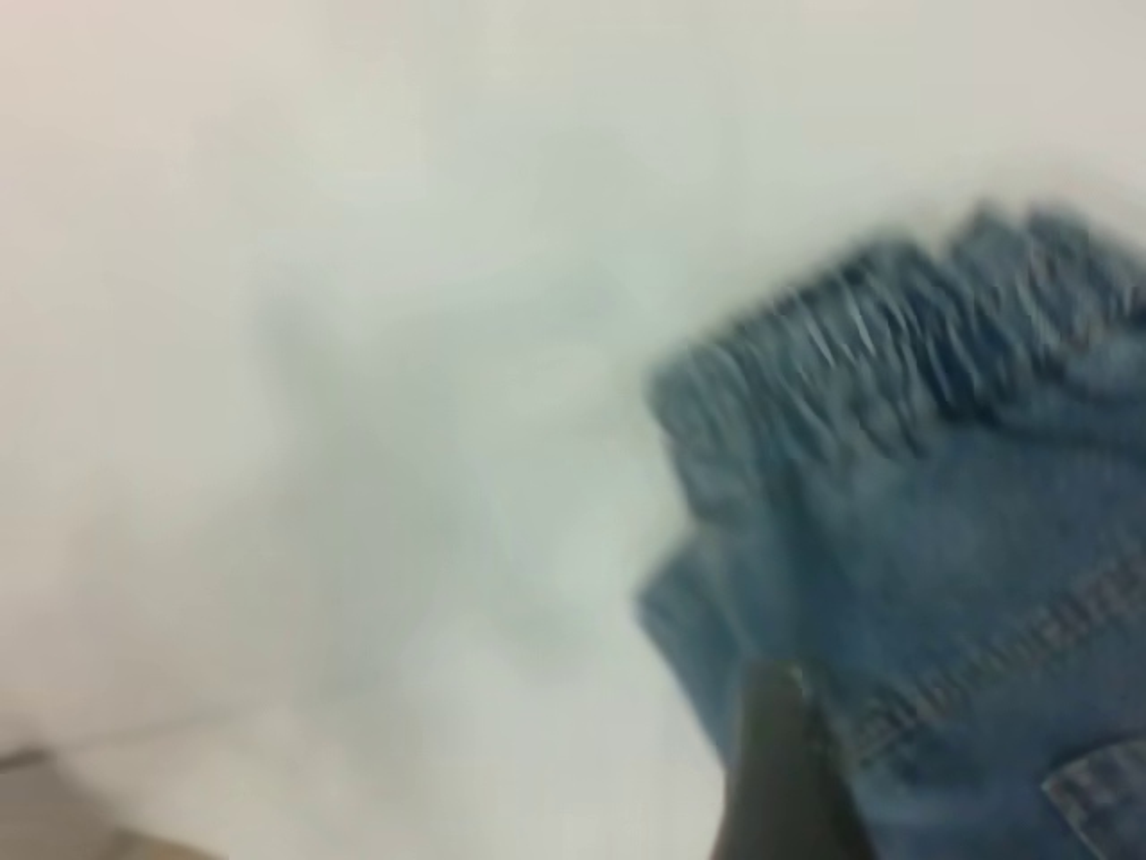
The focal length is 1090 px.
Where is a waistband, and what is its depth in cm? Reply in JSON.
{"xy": [901, 339], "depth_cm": 34.6}
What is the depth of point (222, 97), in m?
0.420
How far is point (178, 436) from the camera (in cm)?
43.1
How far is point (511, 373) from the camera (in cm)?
39.2
